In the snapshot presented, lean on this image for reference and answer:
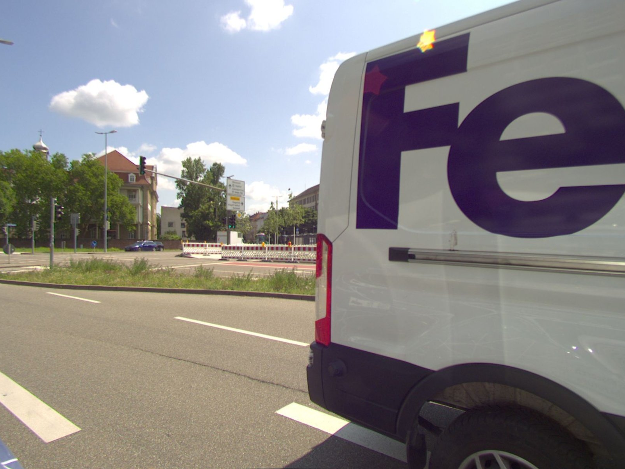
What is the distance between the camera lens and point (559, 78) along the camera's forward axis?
5.12 feet

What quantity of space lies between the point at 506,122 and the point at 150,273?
1331cm

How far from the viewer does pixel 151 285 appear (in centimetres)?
1087

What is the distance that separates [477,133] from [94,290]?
11.6 meters

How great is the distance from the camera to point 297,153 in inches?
93.0

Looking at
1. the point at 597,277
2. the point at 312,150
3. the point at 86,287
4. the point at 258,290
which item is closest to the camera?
the point at 597,277

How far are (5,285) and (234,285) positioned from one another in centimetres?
794

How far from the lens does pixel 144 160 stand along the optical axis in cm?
2291

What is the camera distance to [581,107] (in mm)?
1529

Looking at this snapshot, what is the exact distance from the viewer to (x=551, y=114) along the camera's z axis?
1.59 m

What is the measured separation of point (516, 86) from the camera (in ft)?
5.48

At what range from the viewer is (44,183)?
232 feet

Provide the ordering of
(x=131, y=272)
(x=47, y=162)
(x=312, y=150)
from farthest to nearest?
(x=47, y=162) → (x=131, y=272) → (x=312, y=150)

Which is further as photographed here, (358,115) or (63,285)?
(63,285)

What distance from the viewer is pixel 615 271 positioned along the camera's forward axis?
1447 mm

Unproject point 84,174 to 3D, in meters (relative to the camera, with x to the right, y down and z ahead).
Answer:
(-44.10, -11.31, 72.63)

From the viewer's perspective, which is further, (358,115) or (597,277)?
(358,115)

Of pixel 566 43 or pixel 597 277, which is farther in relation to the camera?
pixel 566 43

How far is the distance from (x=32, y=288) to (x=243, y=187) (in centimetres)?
2034

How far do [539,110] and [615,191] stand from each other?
1.32 ft

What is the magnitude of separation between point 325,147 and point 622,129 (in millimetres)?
1260

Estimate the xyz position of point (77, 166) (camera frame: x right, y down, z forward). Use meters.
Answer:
(-47.29, -13.31, 75.32)

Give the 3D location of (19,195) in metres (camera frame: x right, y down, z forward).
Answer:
(-54.27, -7.04, 68.64)
